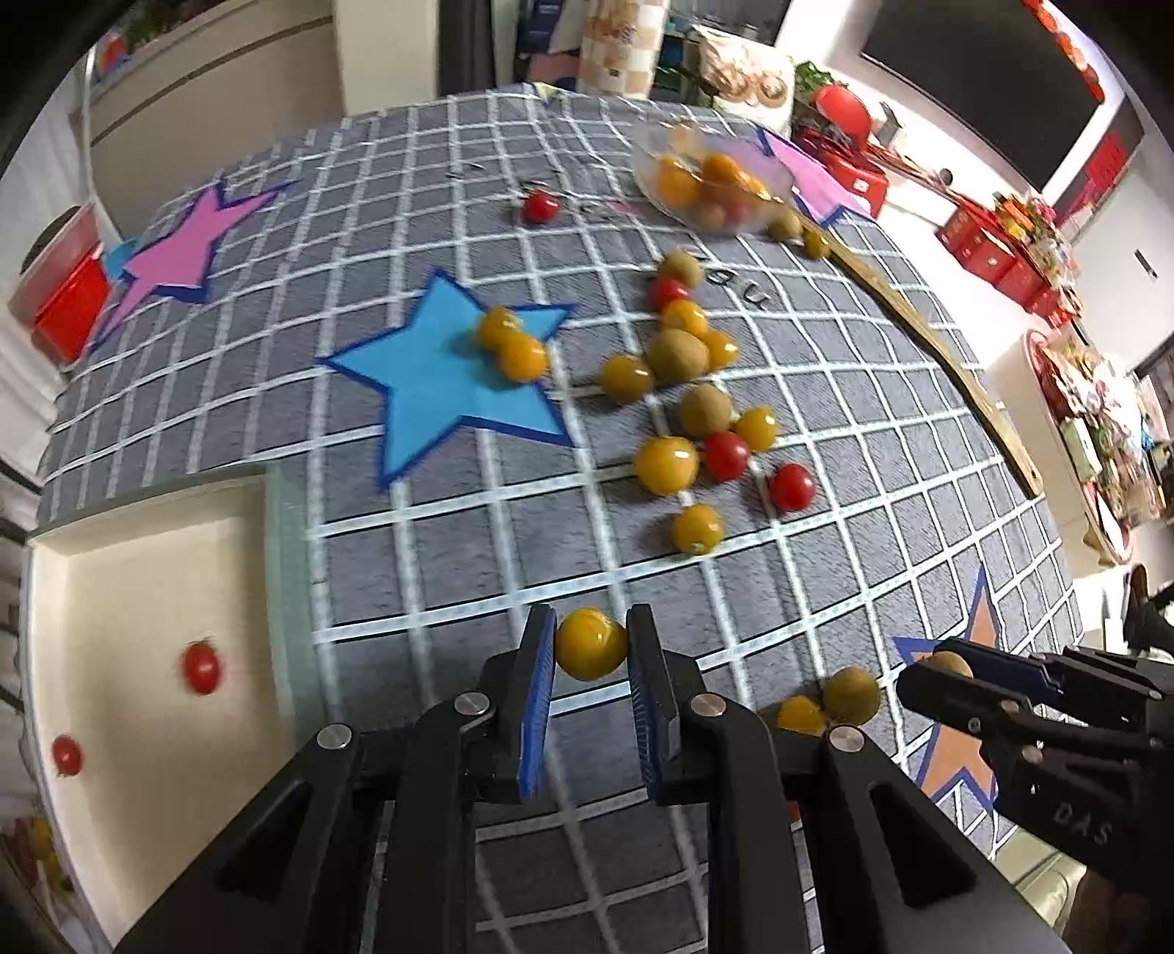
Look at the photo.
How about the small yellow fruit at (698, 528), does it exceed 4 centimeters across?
Nope
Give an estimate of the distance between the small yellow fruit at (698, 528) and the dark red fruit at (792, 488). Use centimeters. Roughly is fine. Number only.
5
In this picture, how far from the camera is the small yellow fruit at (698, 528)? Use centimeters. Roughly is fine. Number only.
17
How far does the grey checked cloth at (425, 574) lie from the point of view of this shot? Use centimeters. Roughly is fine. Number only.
16
